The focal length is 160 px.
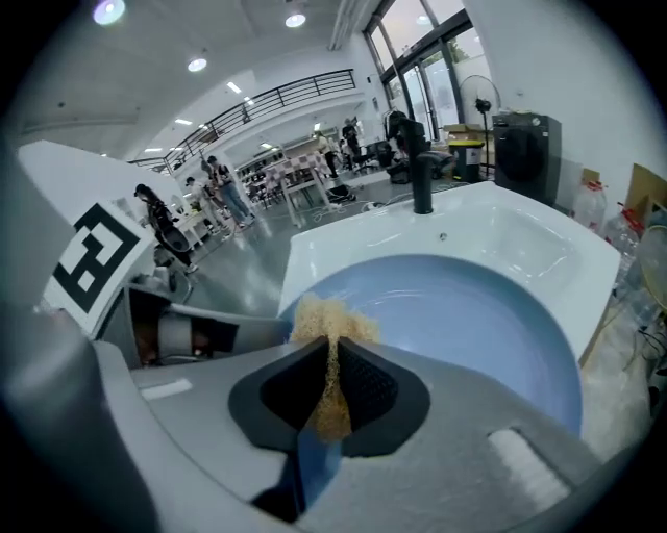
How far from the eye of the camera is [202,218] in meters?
3.60

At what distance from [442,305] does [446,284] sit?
0.073 ft

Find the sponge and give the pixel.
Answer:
[327, 325]

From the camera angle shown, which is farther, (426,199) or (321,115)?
(321,115)

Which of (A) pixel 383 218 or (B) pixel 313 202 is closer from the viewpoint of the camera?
(A) pixel 383 218

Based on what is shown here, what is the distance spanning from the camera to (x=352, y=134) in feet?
12.31

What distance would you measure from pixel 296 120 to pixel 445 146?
487.0cm

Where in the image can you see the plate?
(470,312)

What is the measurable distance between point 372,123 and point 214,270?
5.98 meters

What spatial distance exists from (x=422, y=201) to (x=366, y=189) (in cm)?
225.5

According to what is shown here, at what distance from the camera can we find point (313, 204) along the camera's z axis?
7.825 ft

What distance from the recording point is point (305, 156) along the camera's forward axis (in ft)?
4.70

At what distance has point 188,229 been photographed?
305.3cm

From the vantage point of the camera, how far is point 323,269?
0.844 feet

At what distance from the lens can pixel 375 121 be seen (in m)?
3.87

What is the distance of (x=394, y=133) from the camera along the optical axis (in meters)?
3.08

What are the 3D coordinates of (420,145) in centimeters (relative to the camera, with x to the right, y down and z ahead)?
(15.2, -20.5, 21.8)

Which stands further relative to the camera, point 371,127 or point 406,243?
point 371,127

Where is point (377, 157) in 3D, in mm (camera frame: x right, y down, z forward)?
(1300, -3061, 4047)
